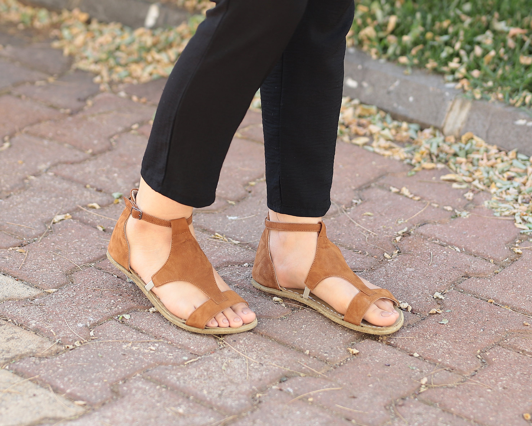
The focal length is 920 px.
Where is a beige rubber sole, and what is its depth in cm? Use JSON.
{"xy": [171, 315], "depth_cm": 127.1}
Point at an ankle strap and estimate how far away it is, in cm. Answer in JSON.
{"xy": [146, 215], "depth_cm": 127.6}
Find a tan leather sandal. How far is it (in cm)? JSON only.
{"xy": [318, 273], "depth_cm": 133.0}
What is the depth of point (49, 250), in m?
1.445
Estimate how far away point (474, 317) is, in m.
1.344
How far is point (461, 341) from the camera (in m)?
1.284
